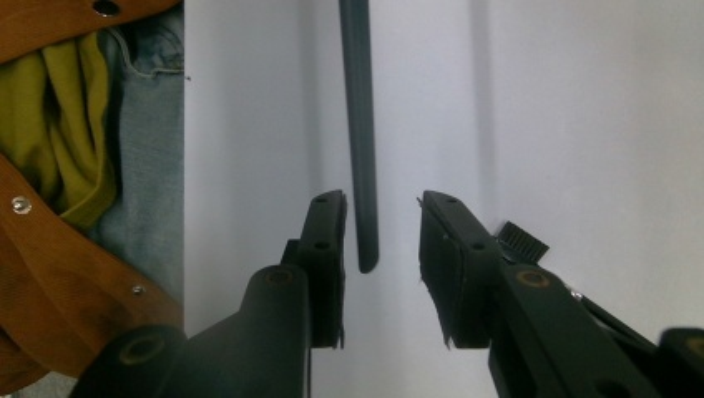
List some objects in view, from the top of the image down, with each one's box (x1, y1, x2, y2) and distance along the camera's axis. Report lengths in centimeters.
- brown suede jacket: [0, 0, 183, 395]; 23.1 cm
- blue denim jeans: [90, 5, 184, 302]; 24.6 cm
- olive green shirt: [0, 33, 116, 231]; 22.3 cm
- black brush: [496, 221, 550, 265]; 17.0 cm

